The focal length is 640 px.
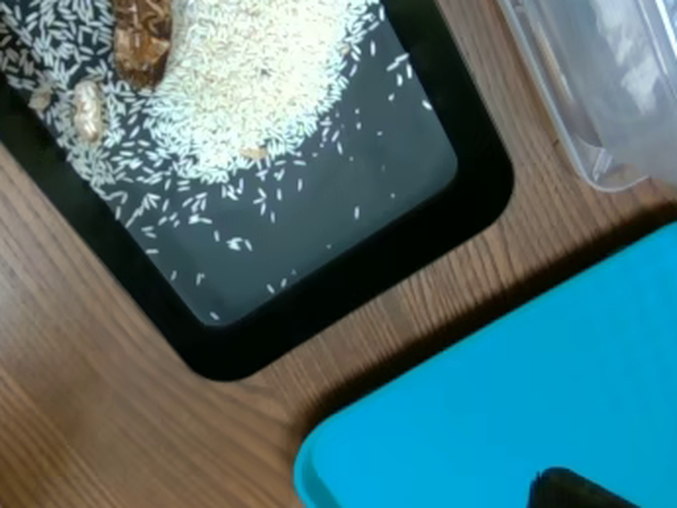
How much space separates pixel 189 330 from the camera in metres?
0.343

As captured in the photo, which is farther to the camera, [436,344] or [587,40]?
[436,344]

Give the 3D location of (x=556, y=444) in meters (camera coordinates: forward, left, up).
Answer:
(0.454, -0.143, -0.128)

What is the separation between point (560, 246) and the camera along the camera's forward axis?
1.296 ft

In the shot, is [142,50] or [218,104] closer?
[142,50]

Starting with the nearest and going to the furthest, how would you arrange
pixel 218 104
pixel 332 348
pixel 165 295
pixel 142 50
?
pixel 142 50
pixel 218 104
pixel 165 295
pixel 332 348

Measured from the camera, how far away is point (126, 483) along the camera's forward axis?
377mm

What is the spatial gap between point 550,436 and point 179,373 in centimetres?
25.3

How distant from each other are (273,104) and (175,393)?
0.174m

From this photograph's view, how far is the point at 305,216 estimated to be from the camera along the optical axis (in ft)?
1.117

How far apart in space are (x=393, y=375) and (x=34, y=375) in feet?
0.696

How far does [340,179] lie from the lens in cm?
33.8

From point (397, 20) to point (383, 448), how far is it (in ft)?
0.843

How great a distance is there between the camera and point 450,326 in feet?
1.299

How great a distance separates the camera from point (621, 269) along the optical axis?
41.0 centimetres

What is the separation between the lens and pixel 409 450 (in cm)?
42.2

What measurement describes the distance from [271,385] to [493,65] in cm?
21.2

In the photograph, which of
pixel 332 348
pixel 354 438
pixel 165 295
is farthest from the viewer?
pixel 354 438

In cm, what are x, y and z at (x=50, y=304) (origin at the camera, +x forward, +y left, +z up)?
(32.0, 15.3, -2.7)

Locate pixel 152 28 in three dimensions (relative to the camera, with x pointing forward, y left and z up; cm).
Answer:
(26.5, 8.0, 9.7)

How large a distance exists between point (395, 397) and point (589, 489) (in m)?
0.317

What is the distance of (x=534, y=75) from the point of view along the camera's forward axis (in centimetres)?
34.6
